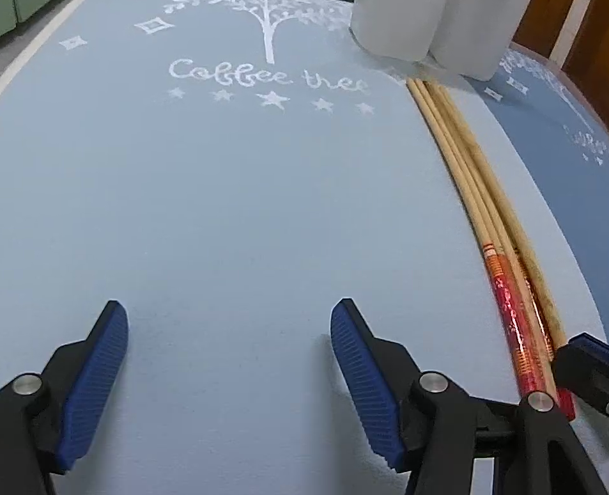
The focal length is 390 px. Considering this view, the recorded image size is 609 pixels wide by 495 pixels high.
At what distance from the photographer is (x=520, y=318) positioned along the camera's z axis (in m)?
0.157

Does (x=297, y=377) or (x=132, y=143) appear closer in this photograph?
(x=297, y=377)

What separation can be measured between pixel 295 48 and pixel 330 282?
0.194 m

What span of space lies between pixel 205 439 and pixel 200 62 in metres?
0.217

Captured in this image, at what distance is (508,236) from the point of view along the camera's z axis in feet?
0.630

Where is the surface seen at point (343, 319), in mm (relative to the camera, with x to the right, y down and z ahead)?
(12, 22, 117)

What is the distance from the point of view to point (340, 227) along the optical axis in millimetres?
169

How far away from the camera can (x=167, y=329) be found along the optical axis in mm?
125

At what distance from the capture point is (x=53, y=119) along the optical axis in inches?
6.63

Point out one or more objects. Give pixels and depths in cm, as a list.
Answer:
- chopsticks (477, 190): 20.2 cm

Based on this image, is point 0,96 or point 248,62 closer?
point 0,96

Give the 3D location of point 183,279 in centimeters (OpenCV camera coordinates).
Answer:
(-4.3, 1.2, 13.7)

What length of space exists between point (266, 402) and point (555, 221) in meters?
0.205

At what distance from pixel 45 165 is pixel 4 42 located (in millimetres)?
1601

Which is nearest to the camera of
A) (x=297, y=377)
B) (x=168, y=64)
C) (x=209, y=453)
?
(x=209, y=453)

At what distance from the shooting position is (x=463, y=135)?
0.766 feet

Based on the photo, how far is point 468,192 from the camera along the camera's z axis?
0.655ft

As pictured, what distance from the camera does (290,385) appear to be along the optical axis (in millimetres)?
124
